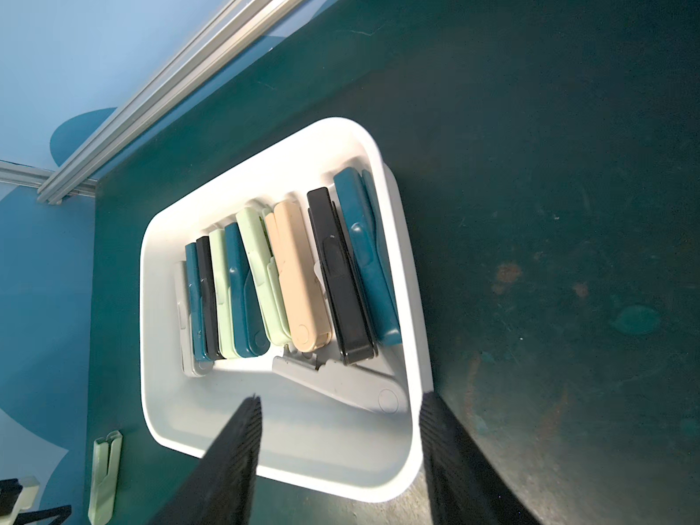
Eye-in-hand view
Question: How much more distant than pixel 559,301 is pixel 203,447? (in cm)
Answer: ~7.0 centimetres.

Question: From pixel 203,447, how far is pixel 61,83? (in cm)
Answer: ~48.2 centimetres.

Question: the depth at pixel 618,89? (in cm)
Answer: ~19.7 centimetres.

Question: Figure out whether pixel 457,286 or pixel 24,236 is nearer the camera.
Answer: Pixel 457,286.

